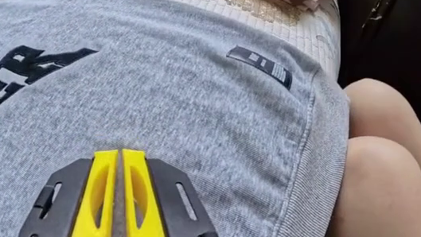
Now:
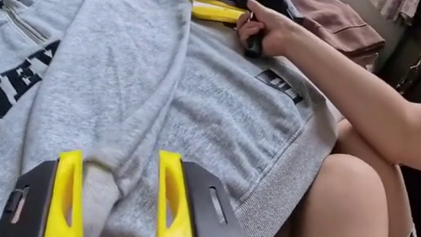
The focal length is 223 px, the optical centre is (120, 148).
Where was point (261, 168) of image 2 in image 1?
[275, 212]
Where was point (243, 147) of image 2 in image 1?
[244, 190]
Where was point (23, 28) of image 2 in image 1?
out of view
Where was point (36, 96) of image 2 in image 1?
out of view
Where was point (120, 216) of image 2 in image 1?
out of view
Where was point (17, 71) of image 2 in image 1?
out of view
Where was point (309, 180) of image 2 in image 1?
[334, 193]
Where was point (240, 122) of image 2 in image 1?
[229, 148]
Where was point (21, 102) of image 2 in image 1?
out of view
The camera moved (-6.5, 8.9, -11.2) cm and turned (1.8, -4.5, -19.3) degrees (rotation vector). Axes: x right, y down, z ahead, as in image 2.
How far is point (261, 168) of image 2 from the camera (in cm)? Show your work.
Match in image 1: (275, 212)
Lens distortion: too large to triangulate
Depth by eye ≈ 28.0 cm
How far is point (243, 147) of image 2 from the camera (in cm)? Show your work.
Match in image 1: (244, 190)
Lens distortion: too large to triangulate
Depth by eye ≈ 29.7 cm
